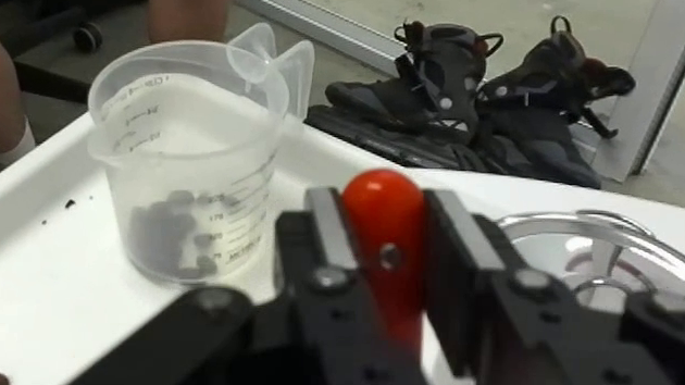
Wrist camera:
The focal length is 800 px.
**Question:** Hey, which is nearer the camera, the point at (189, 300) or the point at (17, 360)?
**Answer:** The point at (189, 300) is closer to the camera.

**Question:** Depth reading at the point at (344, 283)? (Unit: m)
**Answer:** Roughly 0.129 meters from the viewpoint.

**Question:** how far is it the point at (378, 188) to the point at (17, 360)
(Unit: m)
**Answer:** Somewhere around 0.216 meters.

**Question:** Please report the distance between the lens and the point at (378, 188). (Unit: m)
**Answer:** It's 0.164 meters away.

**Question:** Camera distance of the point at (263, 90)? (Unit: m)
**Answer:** Roughly 0.348 meters from the viewpoint.

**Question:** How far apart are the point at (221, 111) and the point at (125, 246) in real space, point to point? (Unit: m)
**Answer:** Around 0.075 meters.

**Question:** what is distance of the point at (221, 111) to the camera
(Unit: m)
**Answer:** 0.352 meters from the camera.

